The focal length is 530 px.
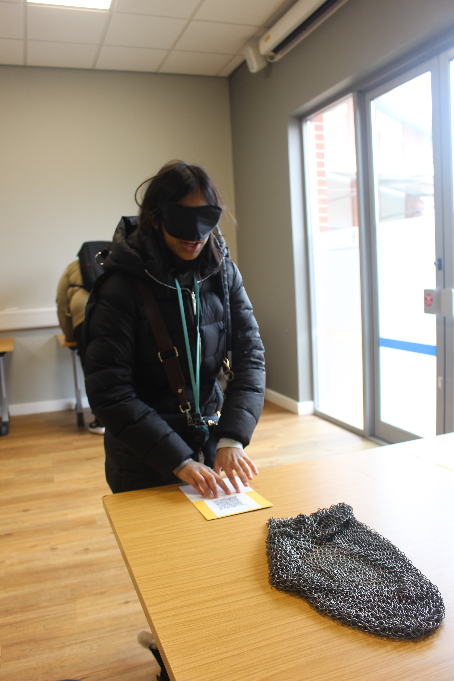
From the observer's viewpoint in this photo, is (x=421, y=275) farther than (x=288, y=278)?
No

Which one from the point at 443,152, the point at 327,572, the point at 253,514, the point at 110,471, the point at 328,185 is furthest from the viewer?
the point at 328,185

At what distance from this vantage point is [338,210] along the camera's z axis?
393cm

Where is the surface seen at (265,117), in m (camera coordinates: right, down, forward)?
(0.33, -1.91, 4.55)

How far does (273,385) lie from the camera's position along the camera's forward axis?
16.1ft

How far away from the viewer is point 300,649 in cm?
72

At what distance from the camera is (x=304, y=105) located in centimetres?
390

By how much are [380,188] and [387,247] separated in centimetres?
39

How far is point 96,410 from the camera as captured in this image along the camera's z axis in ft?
4.41

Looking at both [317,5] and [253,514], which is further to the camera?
[317,5]

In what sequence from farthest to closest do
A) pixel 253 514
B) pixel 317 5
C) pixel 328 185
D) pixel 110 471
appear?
pixel 328 185
pixel 317 5
pixel 110 471
pixel 253 514

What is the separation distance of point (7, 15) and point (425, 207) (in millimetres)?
3120

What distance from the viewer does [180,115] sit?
5156 millimetres

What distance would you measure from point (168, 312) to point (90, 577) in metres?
1.38

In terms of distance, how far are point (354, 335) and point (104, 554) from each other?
7.51 ft

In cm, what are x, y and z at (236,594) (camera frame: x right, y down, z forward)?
(1, 41, 86)

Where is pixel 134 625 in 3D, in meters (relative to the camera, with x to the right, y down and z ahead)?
(-0.33, 1.01, 1.89)

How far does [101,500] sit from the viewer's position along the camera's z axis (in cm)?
306

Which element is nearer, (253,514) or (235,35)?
(253,514)

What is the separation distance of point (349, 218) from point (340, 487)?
114 inches

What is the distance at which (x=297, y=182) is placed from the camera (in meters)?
4.25

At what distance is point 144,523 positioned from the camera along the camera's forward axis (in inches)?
43.8

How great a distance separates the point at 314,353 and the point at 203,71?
2894 mm
